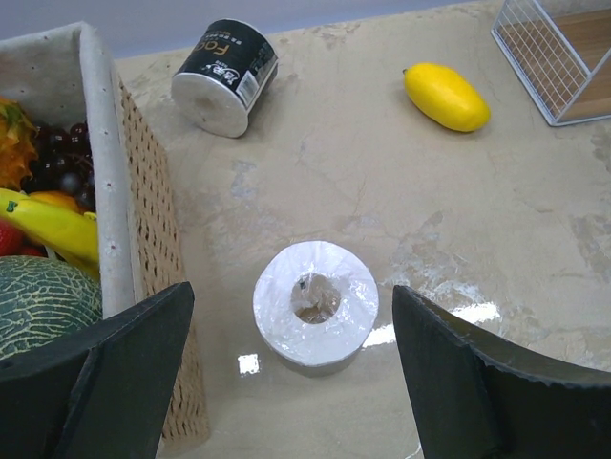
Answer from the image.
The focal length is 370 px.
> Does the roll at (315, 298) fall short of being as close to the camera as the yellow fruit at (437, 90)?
No.
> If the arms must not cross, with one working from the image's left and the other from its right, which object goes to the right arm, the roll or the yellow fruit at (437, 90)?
The yellow fruit.
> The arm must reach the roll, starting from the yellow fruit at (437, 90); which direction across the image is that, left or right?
Left.
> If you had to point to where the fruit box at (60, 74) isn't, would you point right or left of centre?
Right.
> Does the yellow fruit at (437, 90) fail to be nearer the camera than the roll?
Yes.
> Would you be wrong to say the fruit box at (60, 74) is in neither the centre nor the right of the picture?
No.
